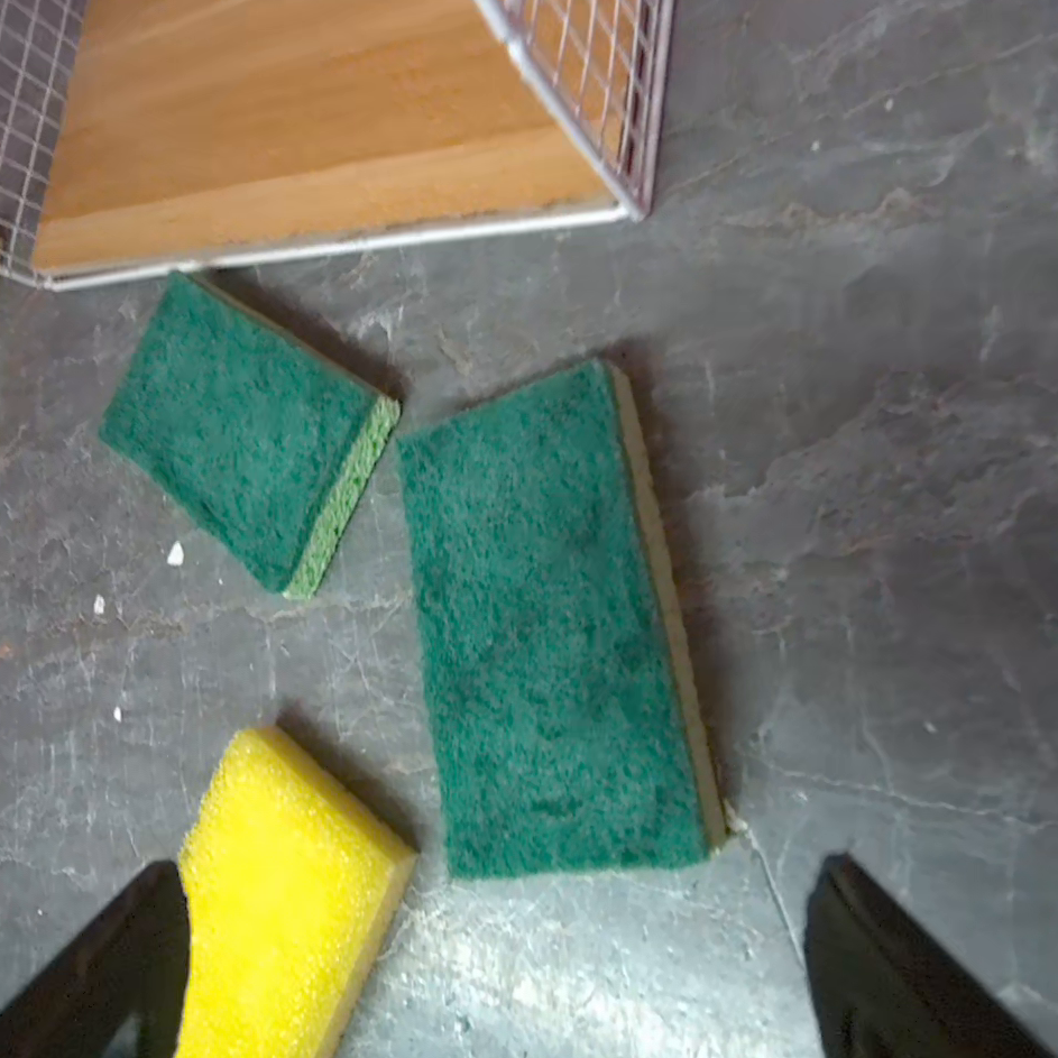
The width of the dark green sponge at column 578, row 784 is 2.8 inches.
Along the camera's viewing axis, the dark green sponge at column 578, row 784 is 7.2 inches out.
